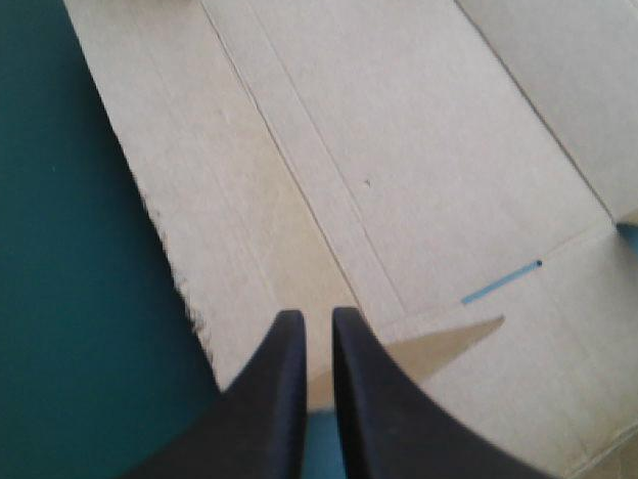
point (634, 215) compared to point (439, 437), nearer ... point (439, 437)
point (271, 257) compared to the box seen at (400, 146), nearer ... point (271, 257)
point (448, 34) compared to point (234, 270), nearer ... point (234, 270)
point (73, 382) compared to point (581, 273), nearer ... point (73, 382)
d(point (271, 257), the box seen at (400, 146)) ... 0.121 metres
